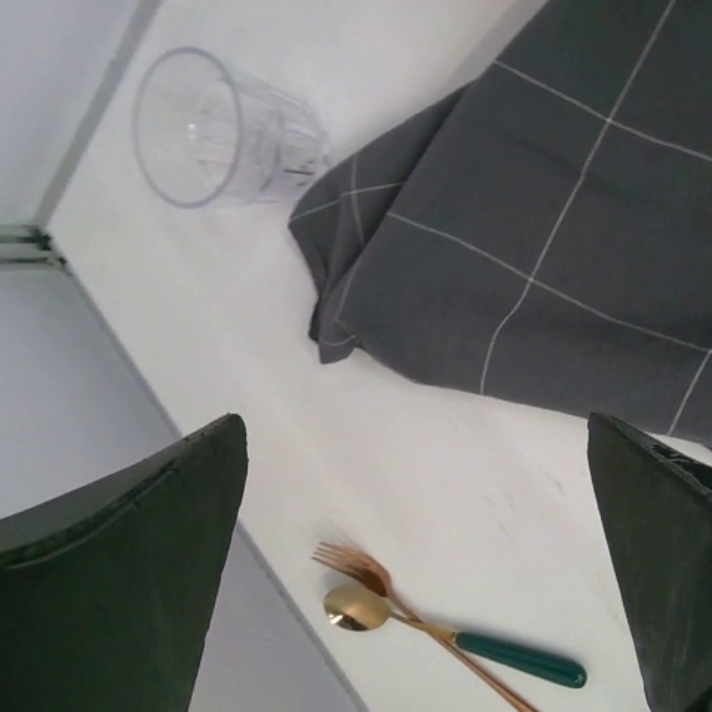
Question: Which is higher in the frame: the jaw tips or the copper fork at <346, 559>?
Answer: The jaw tips are higher in the frame.

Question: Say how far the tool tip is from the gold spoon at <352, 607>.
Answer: About 0.300 m straight-line.

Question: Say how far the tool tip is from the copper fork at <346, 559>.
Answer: About 0.313 m straight-line.

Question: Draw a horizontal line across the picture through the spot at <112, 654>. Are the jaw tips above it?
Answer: Yes.

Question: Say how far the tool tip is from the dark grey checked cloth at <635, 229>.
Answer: About 0.189 m straight-line.

